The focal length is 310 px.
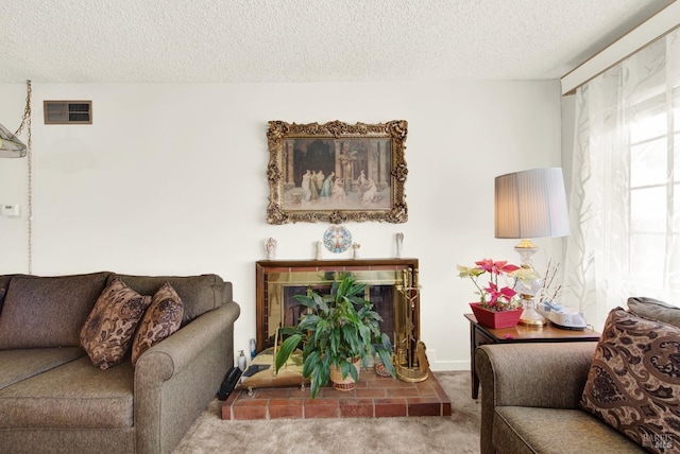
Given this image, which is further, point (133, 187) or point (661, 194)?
point (133, 187)

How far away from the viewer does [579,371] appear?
1.38 m

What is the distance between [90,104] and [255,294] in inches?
82.6

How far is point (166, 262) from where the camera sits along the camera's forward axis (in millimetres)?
2611

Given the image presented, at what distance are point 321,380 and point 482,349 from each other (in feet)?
3.15

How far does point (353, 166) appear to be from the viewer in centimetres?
262

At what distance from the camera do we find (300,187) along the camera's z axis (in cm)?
262

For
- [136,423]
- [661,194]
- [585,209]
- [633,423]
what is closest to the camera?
[633,423]

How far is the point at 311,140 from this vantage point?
262cm

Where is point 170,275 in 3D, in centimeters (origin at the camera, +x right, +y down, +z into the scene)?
(-142, 40, 261)

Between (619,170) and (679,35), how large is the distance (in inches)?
29.0

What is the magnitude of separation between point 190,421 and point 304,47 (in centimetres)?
246

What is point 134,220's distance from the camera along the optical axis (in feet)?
8.55

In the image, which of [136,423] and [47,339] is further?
[47,339]

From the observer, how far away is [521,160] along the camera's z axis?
8.69ft

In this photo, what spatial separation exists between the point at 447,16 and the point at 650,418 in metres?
2.09

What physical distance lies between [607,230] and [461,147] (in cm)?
117

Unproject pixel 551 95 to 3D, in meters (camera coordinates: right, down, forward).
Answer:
(1.80, -1.11, 2.64)

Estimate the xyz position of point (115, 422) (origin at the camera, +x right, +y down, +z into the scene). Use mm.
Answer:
(-1067, 931, 1482)

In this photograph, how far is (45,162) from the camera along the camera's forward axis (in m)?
2.60

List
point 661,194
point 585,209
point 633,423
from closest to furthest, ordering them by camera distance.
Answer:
point 633,423 → point 661,194 → point 585,209

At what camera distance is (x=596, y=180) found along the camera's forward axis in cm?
217

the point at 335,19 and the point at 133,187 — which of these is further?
the point at 133,187
